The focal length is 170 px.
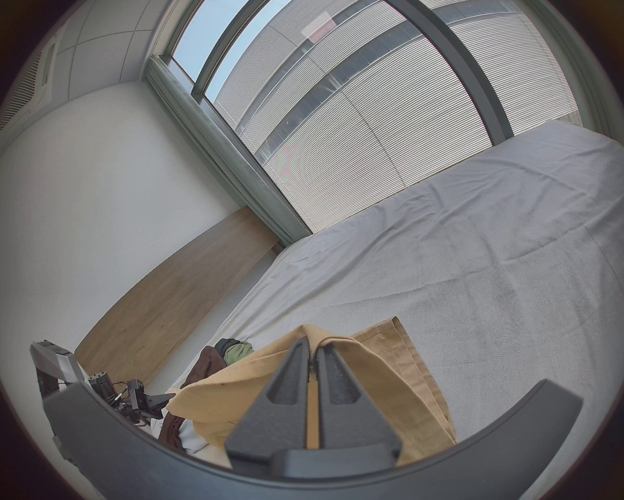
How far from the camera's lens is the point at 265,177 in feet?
3.841

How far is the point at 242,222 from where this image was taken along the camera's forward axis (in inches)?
47.41

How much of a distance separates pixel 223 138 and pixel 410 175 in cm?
125.9

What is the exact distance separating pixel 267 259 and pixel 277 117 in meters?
1.012

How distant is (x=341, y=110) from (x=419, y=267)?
36.39 inches

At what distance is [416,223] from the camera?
458 millimetres

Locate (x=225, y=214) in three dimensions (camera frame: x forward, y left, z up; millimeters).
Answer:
(1203, 664, 275)

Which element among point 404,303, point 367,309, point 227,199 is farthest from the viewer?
point 227,199

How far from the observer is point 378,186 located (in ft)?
2.998

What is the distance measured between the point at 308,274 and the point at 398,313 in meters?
0.431

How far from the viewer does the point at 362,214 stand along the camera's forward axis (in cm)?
86.2

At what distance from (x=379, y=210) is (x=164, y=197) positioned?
4.387 feet

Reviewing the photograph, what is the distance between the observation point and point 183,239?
3.019ft

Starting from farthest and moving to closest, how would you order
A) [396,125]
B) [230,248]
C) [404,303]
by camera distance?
[230,248], [396,125], [404,303]

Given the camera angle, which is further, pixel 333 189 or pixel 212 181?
pixel 212 181

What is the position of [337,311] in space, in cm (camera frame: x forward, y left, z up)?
(38.4, -6.2, -14.4)

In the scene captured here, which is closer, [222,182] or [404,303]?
[404,303]

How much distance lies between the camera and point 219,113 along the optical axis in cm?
105.5

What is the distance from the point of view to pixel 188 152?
3.600 feet

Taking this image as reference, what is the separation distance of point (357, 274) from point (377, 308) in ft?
0.491

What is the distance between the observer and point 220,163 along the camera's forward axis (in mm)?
1091

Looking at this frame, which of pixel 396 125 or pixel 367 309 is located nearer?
pixel 367 309

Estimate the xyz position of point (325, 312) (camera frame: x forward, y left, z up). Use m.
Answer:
(0.411, -0.035, -0.156)
